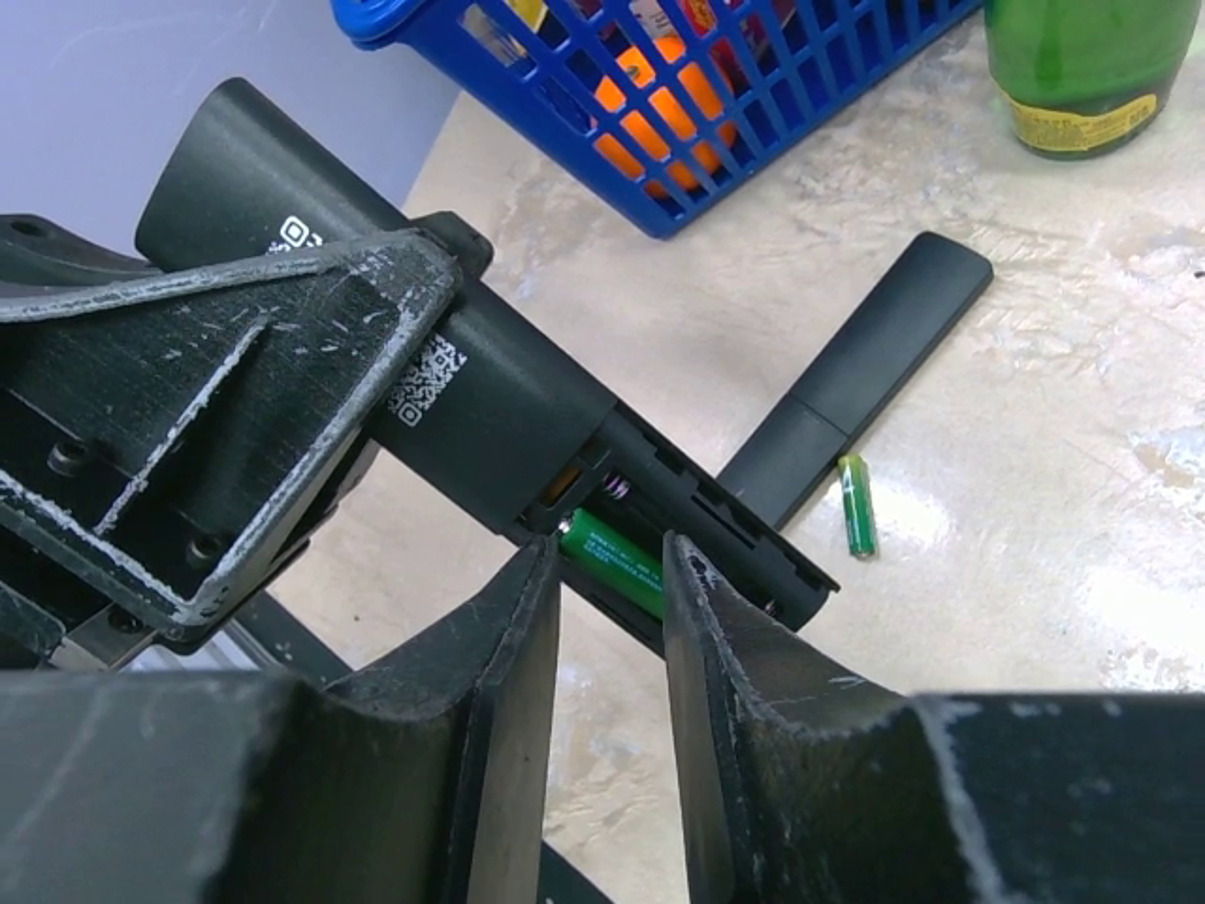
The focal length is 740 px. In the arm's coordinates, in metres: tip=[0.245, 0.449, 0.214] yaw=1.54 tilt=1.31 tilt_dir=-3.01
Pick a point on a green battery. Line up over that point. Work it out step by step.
Green battery: at (595, 547)
Spot straight below the gripper: (610, 552)
Offset right in the picture ≈ 0.000 m
Offset up in the picture ≈ 0.000 m
Picture right, in the arm's axes = (cos(yaw), sin(yaw)) = (cos(1.54), sin(1.54)) = (0.031, 1.000)
Picture up, in the arm's axes = (-sin(yaw), cos(yaw)) = (-1.000, 0.031)
Move = offset right · picture right + offset up · picture up = 0.000 · (0.031, 1.000) + 0.000 · (-1.000, 0.031) = (0.000, 0.000) m
Goal = tip + move = (0.245, 0.449) + (0.000, 0.000) = (0.245, 0.449) m
Length of the move = √(0.000² + 0.000²) = 0.000 m
Lined up before moving (within 0.02 m)? 0.000 < 0.02, so yes
